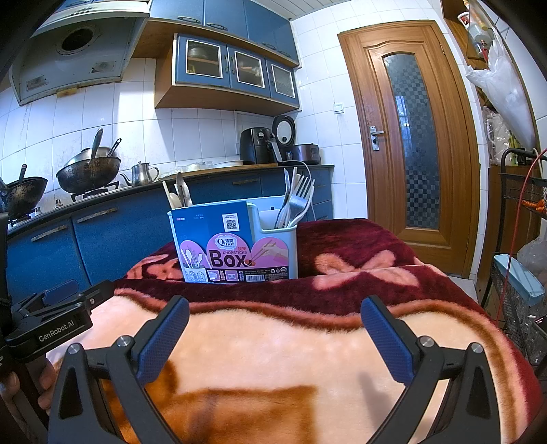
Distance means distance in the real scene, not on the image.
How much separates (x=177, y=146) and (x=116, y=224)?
79.2 cm

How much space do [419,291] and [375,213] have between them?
52.39 inches

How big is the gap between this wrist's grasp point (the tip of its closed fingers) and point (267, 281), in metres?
0.159

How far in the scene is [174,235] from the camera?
0.292 m

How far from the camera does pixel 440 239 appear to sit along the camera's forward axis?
1102 mm

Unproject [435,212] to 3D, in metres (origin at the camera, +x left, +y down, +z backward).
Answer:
(-1.081, -0.163, -1.095)

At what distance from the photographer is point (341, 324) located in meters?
0.180

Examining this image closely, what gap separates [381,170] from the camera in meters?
1.260

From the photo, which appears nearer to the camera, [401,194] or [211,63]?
[211,63]

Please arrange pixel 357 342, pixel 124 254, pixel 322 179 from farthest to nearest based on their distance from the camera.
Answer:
pixel 322 179 → pixel 124 254 → pixel 357 342

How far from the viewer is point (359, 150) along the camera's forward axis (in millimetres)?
1337

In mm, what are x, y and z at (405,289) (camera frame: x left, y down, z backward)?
(-156, 62, -209)

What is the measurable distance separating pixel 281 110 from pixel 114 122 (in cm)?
128.3

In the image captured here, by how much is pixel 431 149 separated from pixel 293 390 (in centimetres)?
148.8

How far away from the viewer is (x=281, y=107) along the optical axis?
144.1 centimetres

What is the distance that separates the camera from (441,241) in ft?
3.611

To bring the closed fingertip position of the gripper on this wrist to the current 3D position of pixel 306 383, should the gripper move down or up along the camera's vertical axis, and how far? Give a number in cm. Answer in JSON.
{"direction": "down", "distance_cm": 6.8}

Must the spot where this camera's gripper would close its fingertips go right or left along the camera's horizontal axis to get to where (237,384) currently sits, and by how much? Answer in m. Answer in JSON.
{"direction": "left", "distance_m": 0.029}

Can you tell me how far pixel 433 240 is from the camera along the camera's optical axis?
3.741 ft

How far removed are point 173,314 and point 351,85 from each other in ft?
5.517

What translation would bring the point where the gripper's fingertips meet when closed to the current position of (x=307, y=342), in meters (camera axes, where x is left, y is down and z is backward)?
(-0.028, 0.055, -0.035)

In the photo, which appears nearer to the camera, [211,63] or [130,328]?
[130,328]

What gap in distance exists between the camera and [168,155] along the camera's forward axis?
3.563ft

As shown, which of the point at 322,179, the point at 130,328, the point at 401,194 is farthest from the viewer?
the point at 322,179

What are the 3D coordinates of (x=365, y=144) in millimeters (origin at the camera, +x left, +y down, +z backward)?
(-644, -648, -1270)

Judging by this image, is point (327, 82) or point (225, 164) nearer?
point (225, 164)

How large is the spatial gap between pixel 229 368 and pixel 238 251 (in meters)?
0.159
